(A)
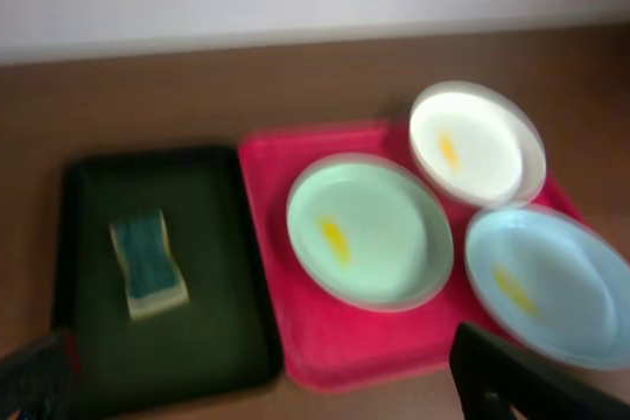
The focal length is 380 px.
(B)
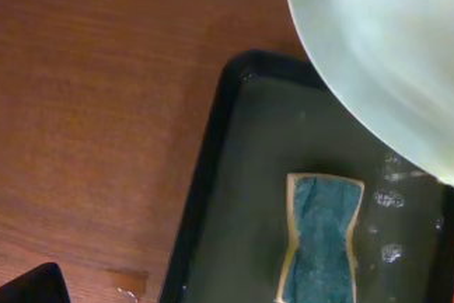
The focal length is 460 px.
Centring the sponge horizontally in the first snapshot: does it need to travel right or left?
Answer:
Right.
